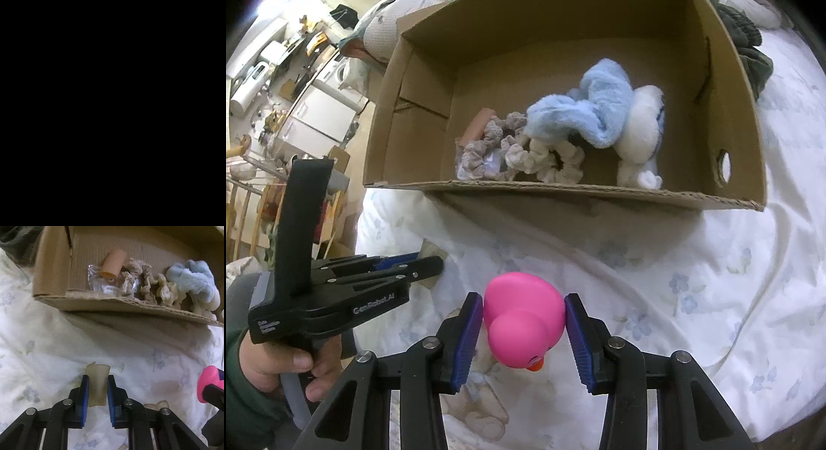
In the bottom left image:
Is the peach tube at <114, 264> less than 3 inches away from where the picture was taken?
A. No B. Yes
A
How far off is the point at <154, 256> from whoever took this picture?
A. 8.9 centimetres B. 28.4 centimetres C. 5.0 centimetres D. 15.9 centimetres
D
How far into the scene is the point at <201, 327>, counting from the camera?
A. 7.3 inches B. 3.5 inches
A
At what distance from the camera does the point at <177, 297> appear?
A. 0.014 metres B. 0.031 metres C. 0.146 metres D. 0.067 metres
C
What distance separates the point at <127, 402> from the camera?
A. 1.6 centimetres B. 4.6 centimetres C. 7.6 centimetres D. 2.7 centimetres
C
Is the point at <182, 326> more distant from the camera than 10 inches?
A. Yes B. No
B
